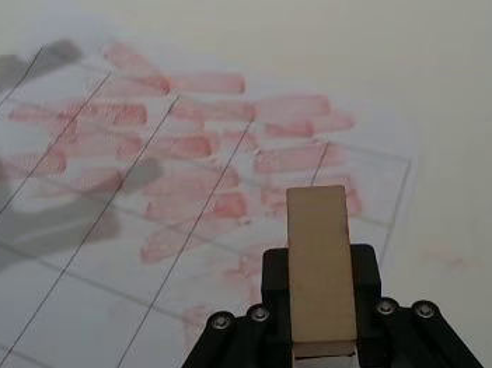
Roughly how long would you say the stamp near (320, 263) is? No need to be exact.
48 mm.
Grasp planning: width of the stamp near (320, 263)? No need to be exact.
18 mm or so.
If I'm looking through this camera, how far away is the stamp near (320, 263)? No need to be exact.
Its depth is about 155 mm.
